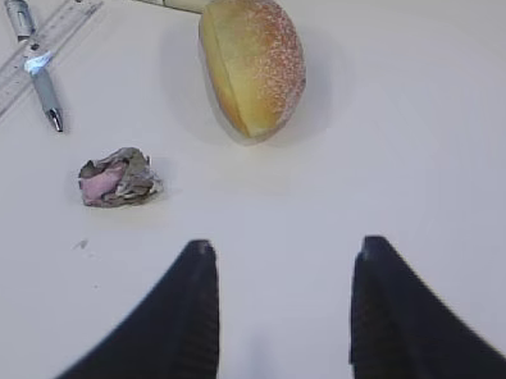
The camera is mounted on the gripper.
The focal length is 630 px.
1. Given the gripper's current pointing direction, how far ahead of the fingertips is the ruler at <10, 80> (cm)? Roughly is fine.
31
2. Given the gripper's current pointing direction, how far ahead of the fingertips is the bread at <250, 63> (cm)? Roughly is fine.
25
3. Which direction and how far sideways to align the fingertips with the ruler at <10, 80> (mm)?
177 left
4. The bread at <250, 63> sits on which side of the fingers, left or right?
left
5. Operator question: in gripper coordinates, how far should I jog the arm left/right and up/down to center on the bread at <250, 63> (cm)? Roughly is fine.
1 left / 5 down
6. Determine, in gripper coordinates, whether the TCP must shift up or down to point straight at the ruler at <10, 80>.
down
